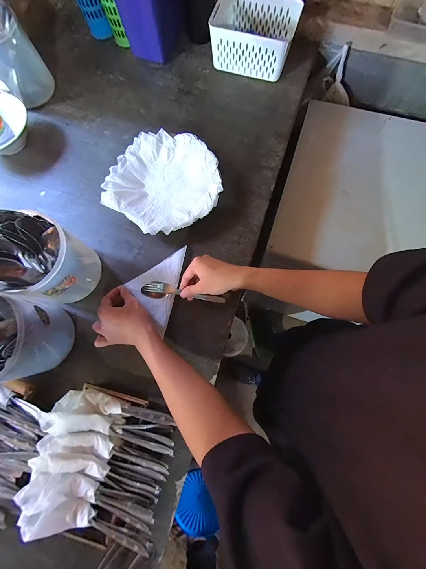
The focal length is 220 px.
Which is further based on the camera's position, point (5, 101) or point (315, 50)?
point (315, 50)

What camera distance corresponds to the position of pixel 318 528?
0.19 m

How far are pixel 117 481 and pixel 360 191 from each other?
0.85 m

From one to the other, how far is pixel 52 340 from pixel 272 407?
19.25 inches

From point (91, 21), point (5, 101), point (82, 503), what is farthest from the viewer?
point (91, 21)

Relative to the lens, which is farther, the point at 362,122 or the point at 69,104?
the point at 362,122

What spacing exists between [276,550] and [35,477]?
1.285 ft

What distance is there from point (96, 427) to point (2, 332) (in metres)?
0.22

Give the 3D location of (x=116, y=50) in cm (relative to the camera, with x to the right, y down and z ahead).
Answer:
(-28.0, -67.5, 63.7)

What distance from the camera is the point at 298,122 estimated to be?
28.49 inches

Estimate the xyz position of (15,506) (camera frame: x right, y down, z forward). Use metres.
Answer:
(-0.318, 0.357, 0.355)

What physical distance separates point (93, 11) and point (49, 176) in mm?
472

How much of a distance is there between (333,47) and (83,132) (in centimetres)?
71.7

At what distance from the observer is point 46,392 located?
0.43 meters

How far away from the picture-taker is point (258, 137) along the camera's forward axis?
0.56m

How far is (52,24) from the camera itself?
25.69 inches

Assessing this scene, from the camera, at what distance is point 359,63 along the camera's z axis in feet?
2.02

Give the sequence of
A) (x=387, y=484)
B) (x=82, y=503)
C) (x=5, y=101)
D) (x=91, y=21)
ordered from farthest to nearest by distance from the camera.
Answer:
1. (x=91, y=21)
2. (x=5, y=101)
3. (x=82, y=503)
4. (x=387, y=484)

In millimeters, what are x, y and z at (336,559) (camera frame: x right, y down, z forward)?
(95, 211, 169)

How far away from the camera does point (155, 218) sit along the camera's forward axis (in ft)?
1.57

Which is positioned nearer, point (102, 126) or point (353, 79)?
point (102, 126)

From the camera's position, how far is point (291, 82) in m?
0.60

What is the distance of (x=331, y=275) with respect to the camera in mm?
367
